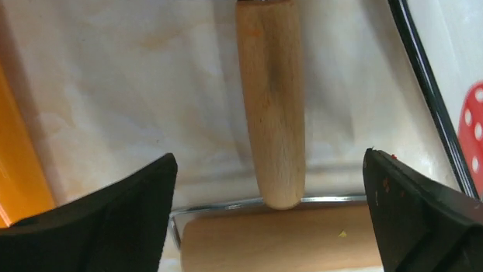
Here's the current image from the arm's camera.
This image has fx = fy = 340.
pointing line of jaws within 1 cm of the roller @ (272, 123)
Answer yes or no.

no

